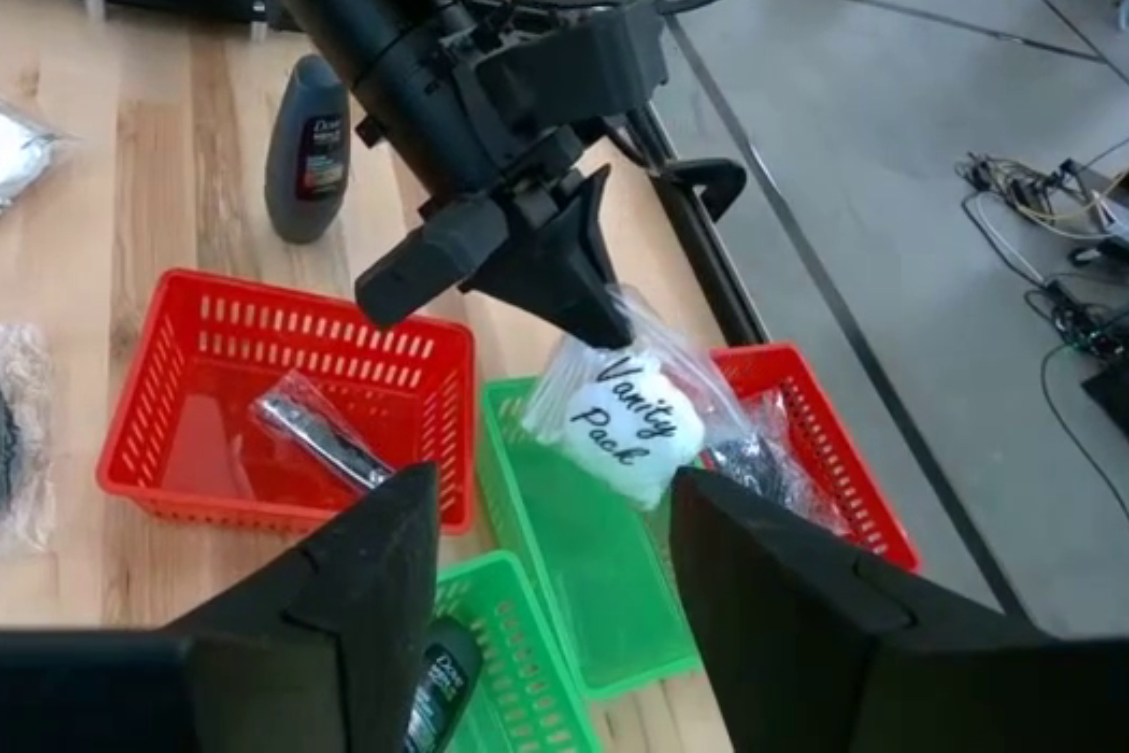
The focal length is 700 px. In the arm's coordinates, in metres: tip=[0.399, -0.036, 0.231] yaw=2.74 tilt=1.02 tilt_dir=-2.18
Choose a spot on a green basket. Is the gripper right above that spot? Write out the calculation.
Green basket: at (523, 717)
Going straight down, the gripper lands at: (329, 729)
Error right in the image ≈ 0.081 m
Error up in the image ≈ 0.006 m
Image right, in the arm's axes = (cos(yaw), sin(yaw)) = (cos(2.74), sin(2.74)) = (-0.920, 0.391)
Image up, in the arm's axes = (-sin(yaw), cos(yaw)) = (-0.391, -0.920)
Move = error right * image right + error up * image up = 0.081 * (-0.920, 0.391) + 0.006 * (-0.391, -0.920) = (-0.077, 0.026) m
Target = tip + move = (0.399, -0.036) + (-0.077, 0.026) = (0.322, -0.010) m
Distance to move = sqrt((-0.077)^2 + 0.026^2) = 0.081 m
Lined up (within 0.02 m)? 0.081 >= 0.02, so no
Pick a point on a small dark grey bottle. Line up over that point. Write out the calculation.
Small dark grey bottle: at (308, 149)
Going straight down, the gripper lands at: (329, 729)
Error right in the image ≈ -0.061 m
Error up in the image ≈ 0.263 m
Image right, in the arm's axes = (cos(yaw), sin(yaw)) = (cos(2.74), sin(2.74)) = (-0.920, 0.391)
Image up, in the arm's axes = (-sin(yaw), cos(yaw)) = (-0.391, -0.920)
Move = error right * image right + error up * image up = -0.061 * (-0.920, 0.391) + 0.263 * (-0.391, -0.920) = (-0.047, -0.266) m
Target = tip + move = (0.399, -0.036) + (-0.047, -0.266) = (0.352, -0.302) m
Distance to move = sqrt((-0.047)^2 + (-0.266)^2) = 0.270 m
Lined up already (within 0.02 m)? 0.270 >= 0.02, so no
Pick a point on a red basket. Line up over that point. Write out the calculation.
Red basket: at (194, 461)
Going straight down, the gripper lands at: (329, 729)
Error right in the image ≈ -0.081 m
Error up in the image ≈ 0.110 m
Image right, in the arm's axes = (cos(yaw), sin(yaw)) = (cos(2.74), sin(2.74)) = (-0.920, 0.391)
Image up, in the arm's axes = (-sin(yaw), cos(yaw)) = (-0.391, -0.920)
Move = error right * image right + error up * image up = -0.081 * (-0.920, 0.391) + 0.110 * (-0.391, -0.920) = (0.032, -0.133) m
Target = tip + move = (0.399, -0.036) + (0.032, -0.133) = (0.431, -0.169) m
Distance to move = sqrt(0.032^2 + (-0.133)^2) = 0.137 m
Lined up already (within 0.02 m)? 0.137 >= 0.02, so no
